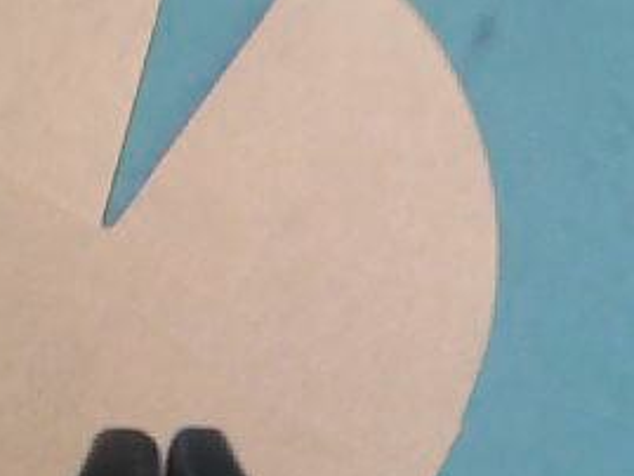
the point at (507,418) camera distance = 0.300 meters.
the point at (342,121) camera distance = 0.307 meters.
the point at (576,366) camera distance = 0.306 meters.
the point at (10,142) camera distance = 0.288 meters.
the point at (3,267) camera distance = 0.282 meters.
